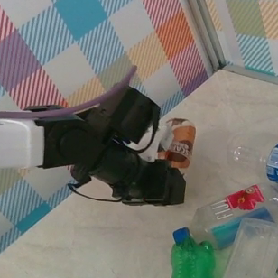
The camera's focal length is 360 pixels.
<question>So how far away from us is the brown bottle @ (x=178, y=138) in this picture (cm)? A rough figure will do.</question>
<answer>It's about 58 centimeters away.</answer>
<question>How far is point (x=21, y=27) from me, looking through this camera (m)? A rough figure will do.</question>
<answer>About 0.65 meters from the camera.</answer>
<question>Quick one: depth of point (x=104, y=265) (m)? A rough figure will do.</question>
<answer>0.60 meters, roughly.</answer>
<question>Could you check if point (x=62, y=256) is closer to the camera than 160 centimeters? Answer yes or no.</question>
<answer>Yes</answer>
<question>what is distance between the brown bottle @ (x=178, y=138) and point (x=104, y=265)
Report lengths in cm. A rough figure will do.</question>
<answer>Around 25 centimeters, point to point.</answer>
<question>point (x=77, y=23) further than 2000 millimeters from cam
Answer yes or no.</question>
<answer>No</answer>
